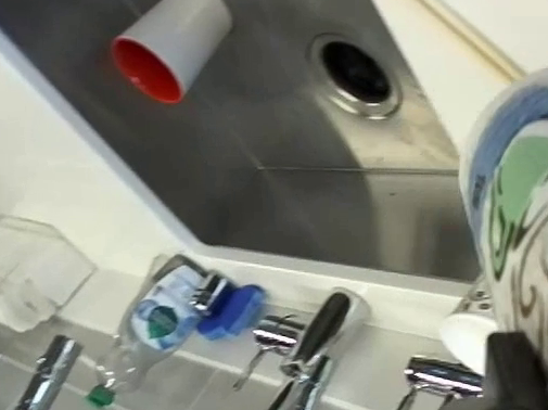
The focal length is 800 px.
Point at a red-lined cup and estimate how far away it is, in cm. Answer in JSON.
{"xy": [189, 27], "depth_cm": 86.0}
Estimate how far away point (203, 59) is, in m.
0.878
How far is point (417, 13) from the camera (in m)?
0.486
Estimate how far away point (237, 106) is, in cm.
105.4
